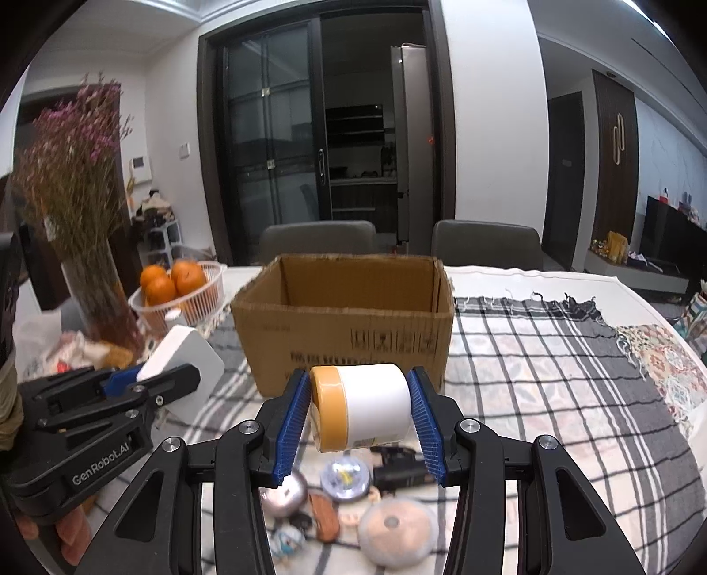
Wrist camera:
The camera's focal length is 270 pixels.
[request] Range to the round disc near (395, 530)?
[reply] Roughly 16.5 cm.
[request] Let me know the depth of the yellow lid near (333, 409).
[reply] Looks like 10.0 cm.
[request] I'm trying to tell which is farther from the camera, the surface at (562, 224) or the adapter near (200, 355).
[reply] The surface at (562, 224), it's more distant.
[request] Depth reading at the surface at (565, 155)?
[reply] Close to 207.8 cm.
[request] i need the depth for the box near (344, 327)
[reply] The camera is 24.9 cm from the box near (344, 327).
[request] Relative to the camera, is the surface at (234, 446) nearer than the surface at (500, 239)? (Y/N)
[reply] Y
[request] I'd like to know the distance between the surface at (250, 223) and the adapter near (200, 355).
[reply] Close to 177.9 cm.
